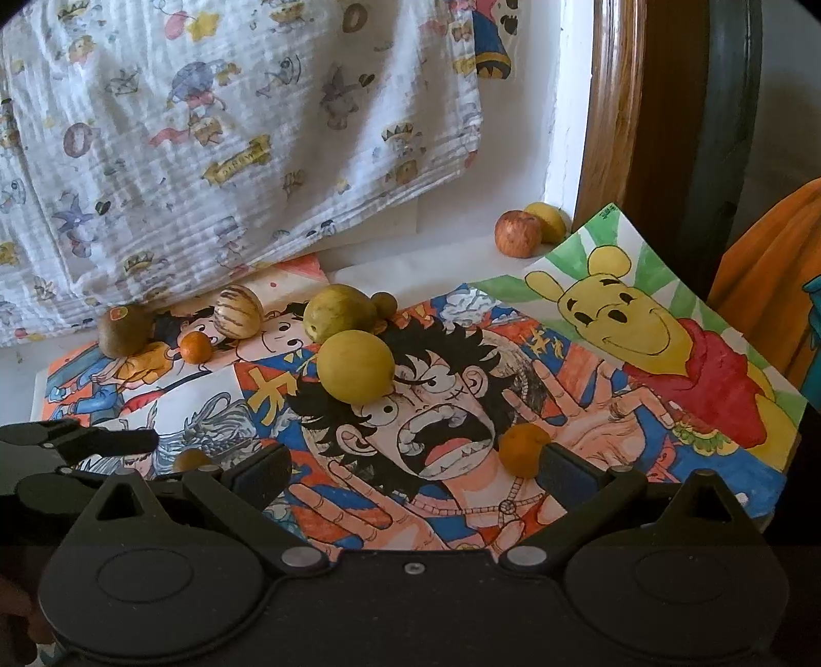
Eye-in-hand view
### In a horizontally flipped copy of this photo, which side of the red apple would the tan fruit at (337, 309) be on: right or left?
Right.

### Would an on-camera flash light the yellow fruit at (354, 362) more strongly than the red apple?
Yes.

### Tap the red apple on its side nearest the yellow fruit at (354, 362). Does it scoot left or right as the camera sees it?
Right.

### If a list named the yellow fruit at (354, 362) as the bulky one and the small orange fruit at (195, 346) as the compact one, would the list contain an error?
No.

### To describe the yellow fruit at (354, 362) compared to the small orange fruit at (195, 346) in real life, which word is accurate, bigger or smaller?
Bigger.

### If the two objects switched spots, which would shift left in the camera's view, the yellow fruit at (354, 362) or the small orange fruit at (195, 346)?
The yellow fruit.

